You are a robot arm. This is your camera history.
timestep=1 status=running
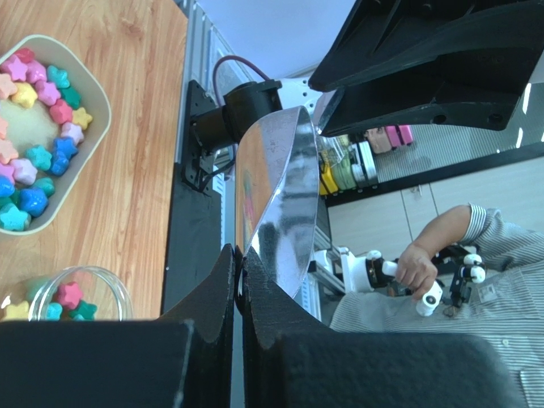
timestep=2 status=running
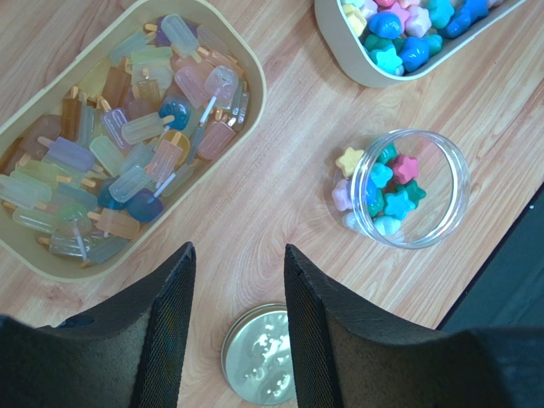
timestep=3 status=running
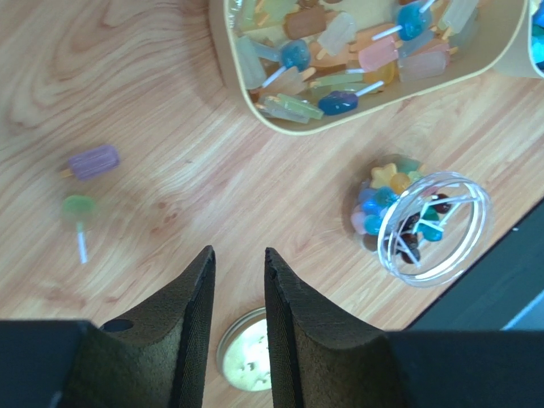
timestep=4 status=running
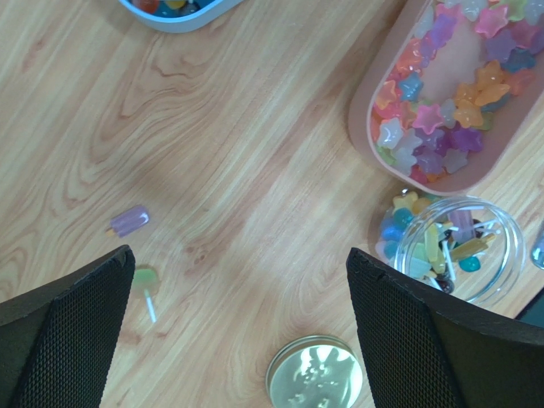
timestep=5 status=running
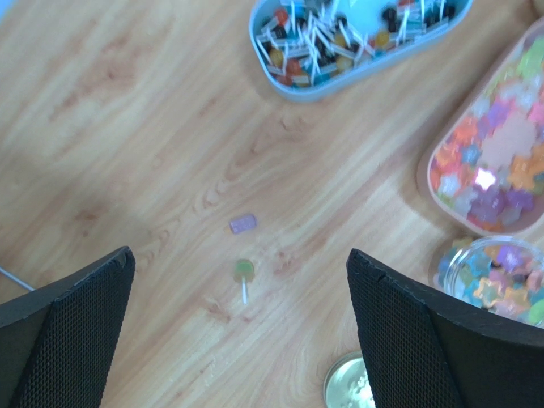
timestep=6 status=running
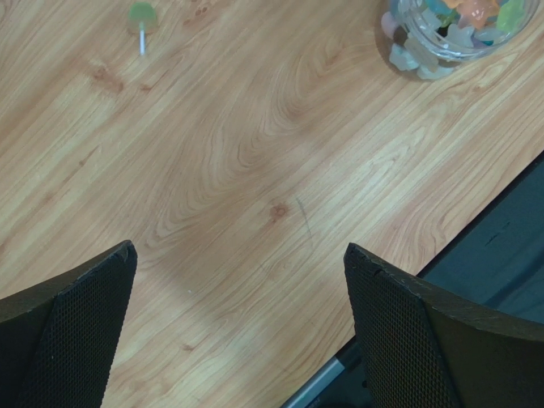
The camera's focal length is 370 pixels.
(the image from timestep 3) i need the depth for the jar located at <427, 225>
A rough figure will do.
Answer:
29 centimetres
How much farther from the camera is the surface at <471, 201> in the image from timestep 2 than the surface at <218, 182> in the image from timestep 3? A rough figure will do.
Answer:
10 centimetres
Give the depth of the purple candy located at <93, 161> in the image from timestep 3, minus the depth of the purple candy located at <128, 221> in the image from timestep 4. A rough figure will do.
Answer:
-5 centimetres
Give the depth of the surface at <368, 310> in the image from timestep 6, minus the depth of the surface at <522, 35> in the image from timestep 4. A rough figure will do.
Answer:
-15 centimetres
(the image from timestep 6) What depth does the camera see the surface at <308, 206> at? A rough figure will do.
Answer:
30 centimetres
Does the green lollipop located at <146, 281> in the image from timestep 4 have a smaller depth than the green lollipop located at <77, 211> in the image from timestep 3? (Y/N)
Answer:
N
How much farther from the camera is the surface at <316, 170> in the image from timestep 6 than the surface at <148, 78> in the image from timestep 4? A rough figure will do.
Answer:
5 centimetres
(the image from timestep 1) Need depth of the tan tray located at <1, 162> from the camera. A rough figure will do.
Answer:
28 centimetres
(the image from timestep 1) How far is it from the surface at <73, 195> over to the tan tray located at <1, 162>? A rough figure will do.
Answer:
8 centimetres
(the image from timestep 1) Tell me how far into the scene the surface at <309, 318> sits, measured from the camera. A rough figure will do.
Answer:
8 centimetres
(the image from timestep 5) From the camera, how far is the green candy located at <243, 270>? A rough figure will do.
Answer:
38 centimetres
